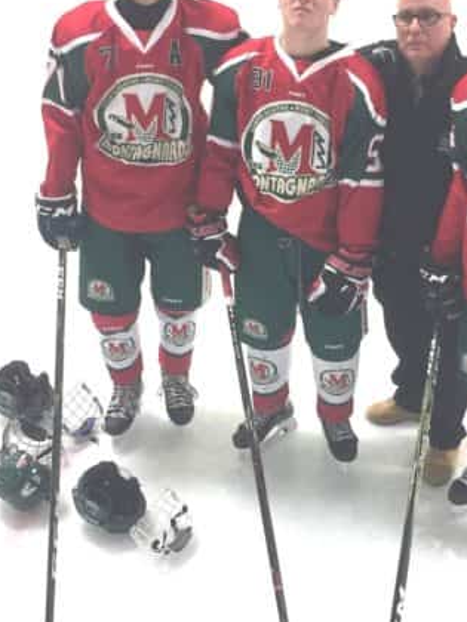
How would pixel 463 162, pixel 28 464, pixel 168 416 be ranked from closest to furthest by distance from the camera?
pixel 463 162 < pixel 28 464 < pixel 168 416

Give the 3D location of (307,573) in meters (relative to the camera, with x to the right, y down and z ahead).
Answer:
(0.15, 0.54, 1.77)

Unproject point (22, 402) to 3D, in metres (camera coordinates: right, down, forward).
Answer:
(-0.50, 0.22, 2.13)

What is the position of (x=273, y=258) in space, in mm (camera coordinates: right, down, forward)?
(88, -113, 1883)

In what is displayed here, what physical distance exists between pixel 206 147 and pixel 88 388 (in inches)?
27.2

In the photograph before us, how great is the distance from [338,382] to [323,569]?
43 cm

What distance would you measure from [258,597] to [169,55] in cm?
112

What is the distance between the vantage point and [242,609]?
1.70 m

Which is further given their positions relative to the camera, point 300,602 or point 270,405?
point 270,405

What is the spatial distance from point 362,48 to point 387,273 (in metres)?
0.49

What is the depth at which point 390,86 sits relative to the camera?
5.69ft

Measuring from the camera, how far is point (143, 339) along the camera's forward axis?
267 cm

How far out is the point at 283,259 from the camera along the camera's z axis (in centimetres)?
188

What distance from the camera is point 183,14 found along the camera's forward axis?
1852mm

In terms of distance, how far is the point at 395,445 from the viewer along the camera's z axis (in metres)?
2.17

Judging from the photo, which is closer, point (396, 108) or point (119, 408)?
point (396, 108)

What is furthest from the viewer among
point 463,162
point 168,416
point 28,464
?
point 168,416

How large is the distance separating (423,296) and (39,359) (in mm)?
1183

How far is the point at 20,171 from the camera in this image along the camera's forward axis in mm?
3703

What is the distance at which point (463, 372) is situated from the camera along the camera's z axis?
5.76 feet

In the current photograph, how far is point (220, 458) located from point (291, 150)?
79 cm

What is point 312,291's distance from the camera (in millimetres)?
1842

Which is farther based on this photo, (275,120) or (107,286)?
(107,286)
